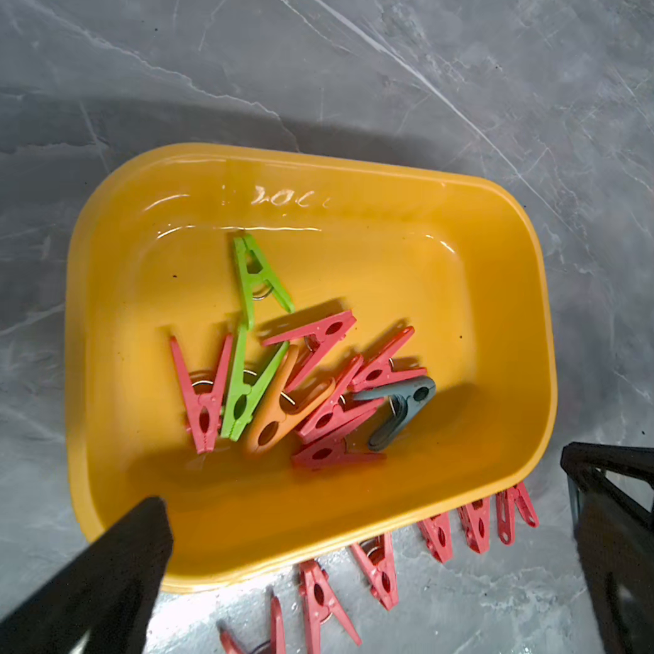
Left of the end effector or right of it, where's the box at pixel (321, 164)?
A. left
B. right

A

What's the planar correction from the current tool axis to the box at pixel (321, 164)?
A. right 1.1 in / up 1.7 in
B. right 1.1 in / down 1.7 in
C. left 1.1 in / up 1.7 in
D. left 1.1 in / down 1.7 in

C

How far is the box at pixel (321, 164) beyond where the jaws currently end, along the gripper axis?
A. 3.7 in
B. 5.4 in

B

